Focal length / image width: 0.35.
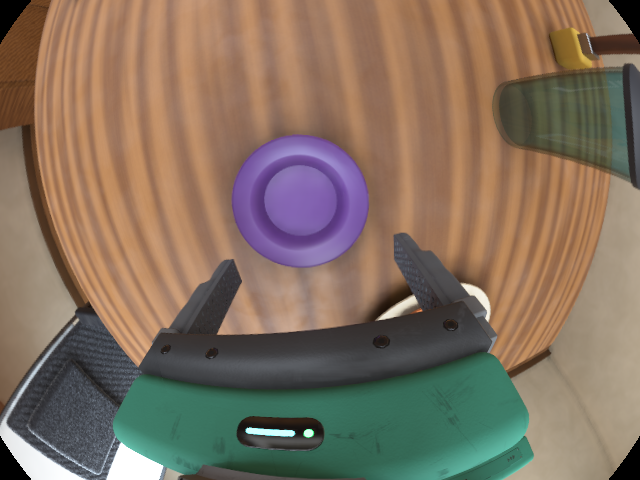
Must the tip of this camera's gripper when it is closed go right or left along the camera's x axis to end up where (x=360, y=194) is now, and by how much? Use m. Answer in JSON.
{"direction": "right", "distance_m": 0.033}

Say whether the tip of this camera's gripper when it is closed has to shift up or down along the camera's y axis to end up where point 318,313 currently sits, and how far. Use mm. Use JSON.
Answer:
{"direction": "down", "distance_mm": 61}

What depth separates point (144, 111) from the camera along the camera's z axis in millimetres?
136

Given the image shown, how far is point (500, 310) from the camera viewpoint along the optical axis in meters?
0.231

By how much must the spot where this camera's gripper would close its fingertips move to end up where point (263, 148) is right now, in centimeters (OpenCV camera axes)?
(-3.3, -7.5, -1.1)

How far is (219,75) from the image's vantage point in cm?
13.1

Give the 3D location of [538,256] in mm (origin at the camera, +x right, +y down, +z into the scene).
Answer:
(286, 22, 197)

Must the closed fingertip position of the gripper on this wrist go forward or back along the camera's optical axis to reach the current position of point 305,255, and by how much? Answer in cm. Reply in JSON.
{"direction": "forward", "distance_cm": 2.3}

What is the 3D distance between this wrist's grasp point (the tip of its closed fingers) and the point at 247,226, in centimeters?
5.7

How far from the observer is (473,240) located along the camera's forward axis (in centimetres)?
18.8

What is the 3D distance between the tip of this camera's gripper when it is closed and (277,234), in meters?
0.041

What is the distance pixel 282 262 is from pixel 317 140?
0.095 m

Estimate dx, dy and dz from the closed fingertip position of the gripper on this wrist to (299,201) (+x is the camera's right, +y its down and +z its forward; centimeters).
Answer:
(-1.1, -4.3, 1.7)

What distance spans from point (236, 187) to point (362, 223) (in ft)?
0.312

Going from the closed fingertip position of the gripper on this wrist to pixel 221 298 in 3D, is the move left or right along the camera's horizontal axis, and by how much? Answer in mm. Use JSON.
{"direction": "left", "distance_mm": 54}

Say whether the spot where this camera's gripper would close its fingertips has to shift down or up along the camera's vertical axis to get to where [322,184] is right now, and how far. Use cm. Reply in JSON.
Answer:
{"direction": "up", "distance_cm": 5.4}

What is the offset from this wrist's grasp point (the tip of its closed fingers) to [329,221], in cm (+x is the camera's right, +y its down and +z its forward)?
(1.2, -2.8, 2.4)

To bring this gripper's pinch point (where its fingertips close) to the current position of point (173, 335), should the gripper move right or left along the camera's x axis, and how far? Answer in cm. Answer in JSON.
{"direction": "left", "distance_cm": 4.9}

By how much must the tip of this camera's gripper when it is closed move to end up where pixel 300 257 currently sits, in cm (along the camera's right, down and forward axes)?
(-1.1, 0.0, 2.4)
